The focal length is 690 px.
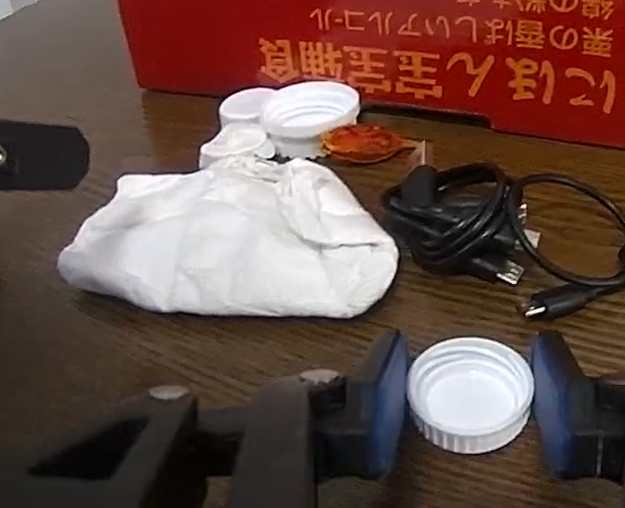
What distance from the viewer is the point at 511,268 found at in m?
0.198

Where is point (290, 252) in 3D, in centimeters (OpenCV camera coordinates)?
(-0.7, 0.0, 20.5)

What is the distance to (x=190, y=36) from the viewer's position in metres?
0.315

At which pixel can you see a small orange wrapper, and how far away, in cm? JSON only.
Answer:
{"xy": [360, 142], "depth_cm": 25.8}

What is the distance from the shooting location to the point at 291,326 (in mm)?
202

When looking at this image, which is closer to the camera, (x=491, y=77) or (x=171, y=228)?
(x=171, y=228)

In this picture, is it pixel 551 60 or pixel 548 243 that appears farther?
pixel 551 60

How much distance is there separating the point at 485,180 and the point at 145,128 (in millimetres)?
169

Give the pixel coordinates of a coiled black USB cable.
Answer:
[497, 226]

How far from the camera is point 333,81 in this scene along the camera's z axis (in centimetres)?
29.1

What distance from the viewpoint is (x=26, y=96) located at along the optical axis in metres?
0.386

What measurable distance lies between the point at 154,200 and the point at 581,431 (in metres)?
0.187

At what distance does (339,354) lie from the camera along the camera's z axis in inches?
7.47

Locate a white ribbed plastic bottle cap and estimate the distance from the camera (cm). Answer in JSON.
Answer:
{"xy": [471, 393], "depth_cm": 12.8}

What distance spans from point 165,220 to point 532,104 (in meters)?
0.143

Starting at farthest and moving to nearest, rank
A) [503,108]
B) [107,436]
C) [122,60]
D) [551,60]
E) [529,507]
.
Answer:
[122,60], [503,108], [551,60], [529,507], [107,436]

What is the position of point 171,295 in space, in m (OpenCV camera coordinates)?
(-0.043, 0.013, 0.209)

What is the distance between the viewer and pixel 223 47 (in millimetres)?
309

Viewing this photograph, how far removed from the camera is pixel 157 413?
91 millimetres

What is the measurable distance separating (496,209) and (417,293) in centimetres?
3.4
